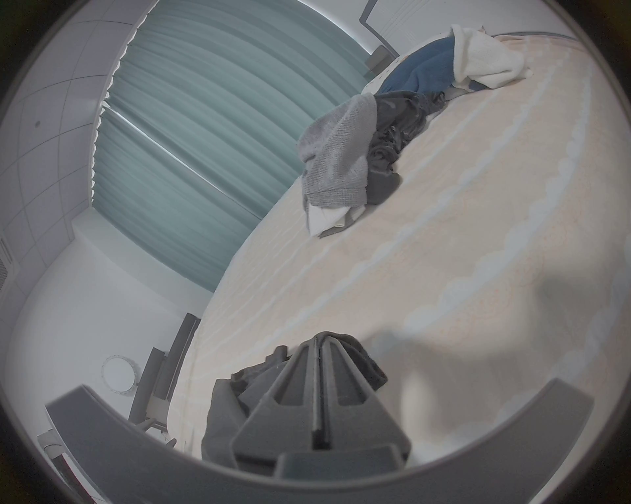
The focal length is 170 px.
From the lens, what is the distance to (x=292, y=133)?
1.184 metres

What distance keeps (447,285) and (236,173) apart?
1.667 m

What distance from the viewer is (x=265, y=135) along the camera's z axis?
1185 millimetres

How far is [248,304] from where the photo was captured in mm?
392

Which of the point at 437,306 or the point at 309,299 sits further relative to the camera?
the point at 309,299

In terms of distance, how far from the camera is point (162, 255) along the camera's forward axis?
1.911 m

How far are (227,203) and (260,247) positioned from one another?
1.165 m

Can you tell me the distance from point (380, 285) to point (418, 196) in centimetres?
10.4

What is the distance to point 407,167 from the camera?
0.202 metres

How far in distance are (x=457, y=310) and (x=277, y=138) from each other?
1.526 m

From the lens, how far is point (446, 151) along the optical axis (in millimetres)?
154

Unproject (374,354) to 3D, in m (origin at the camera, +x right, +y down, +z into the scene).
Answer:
(0.043, 0.074, 0.109)

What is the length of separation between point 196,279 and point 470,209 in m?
2.837

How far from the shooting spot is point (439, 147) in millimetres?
167

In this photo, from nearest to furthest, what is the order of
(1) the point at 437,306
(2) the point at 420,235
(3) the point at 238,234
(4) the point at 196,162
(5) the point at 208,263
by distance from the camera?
(1) the point at 437,306 < (2) the point at 420,235 < (4) the point at 196,162 < (3) the point at 238,234 < (5) the point at 208,263

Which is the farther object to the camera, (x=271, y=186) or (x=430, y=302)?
(x=271, y=186)

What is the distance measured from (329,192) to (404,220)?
9.3 cm

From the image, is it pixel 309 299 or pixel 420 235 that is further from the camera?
pixel 309 299

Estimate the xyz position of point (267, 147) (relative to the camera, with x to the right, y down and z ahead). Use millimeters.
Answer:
(-391, -866, 1247)

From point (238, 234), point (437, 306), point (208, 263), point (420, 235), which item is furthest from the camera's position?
point (208, 263)

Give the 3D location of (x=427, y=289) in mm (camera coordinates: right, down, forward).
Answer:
(79, 26, 106)

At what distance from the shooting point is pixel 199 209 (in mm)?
1550

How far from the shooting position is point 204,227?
1.688 metres
